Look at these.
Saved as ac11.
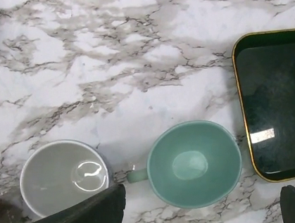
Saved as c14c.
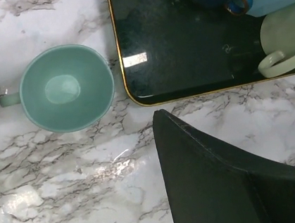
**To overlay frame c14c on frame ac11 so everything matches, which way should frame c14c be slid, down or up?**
down

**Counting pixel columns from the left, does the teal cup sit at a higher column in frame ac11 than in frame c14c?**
yes

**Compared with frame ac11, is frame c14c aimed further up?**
no

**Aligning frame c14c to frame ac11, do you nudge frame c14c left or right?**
right

